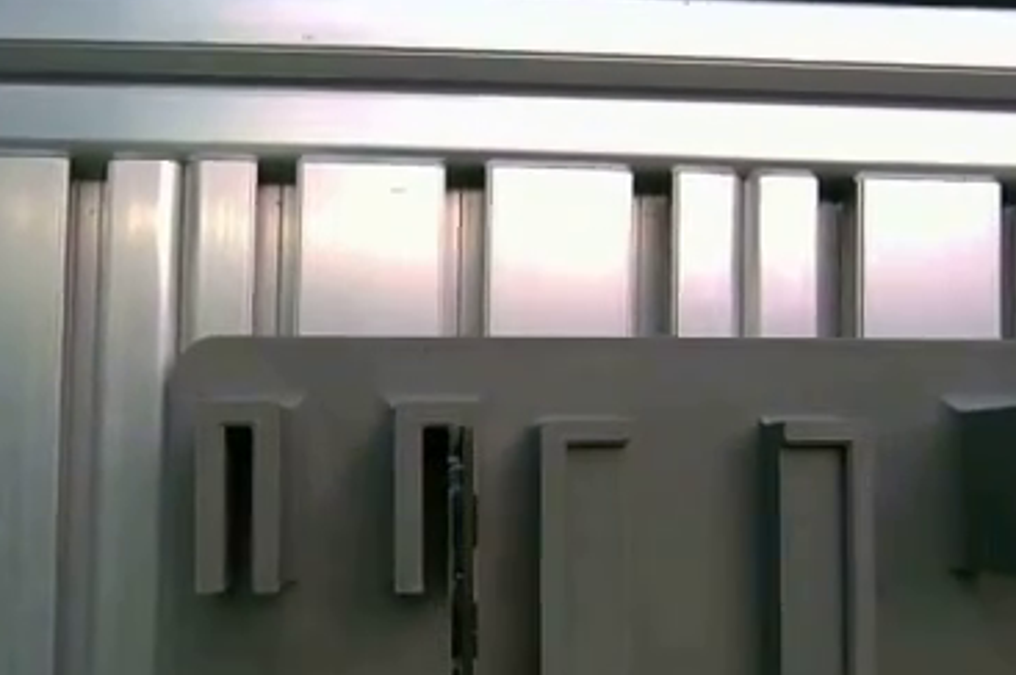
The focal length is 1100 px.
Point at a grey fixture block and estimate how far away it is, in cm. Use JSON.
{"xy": [818, 460], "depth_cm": 21.5}
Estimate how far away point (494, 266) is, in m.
0.23
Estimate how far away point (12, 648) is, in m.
0.23
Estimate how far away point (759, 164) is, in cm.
23.1
